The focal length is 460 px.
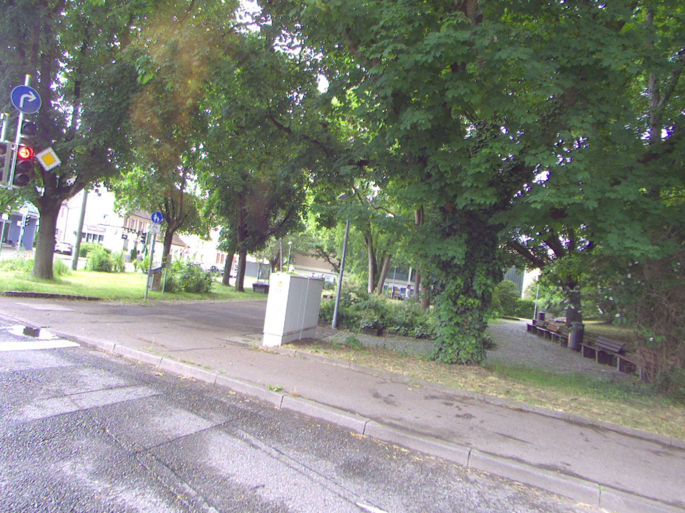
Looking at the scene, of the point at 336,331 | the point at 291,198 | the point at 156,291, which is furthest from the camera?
the point at 291,198

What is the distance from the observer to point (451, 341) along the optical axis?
8671 millimetres

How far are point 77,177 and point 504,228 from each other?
13192 millimetres

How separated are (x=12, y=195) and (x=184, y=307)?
6918mm

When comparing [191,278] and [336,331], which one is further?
[191,278]

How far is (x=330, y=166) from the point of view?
9.97 meters

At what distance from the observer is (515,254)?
33.0 meters

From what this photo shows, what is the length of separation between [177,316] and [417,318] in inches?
370

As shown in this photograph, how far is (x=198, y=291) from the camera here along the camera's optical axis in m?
21.4

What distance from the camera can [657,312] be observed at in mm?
8097

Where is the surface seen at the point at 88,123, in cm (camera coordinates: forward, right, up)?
(1135, -653, 329)

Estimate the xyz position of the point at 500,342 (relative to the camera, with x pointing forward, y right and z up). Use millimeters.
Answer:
(17282, 5796, -3106)

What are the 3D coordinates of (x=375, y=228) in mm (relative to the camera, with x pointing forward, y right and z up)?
(7805, 544, 461)

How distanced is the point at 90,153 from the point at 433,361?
40.1 ft

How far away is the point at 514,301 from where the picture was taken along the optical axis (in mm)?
45178

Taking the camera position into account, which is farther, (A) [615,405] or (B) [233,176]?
(B) [233,176]

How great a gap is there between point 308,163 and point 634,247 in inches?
244

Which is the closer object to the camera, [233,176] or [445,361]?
[445,361]

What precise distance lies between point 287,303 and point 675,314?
251 inches

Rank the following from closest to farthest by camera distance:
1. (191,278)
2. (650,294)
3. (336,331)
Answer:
1. (650,294)
2. (336,331)
3. (191,278)

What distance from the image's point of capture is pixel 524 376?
8882mm

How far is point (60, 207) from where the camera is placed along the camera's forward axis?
1500 cm

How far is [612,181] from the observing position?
6.74 meters
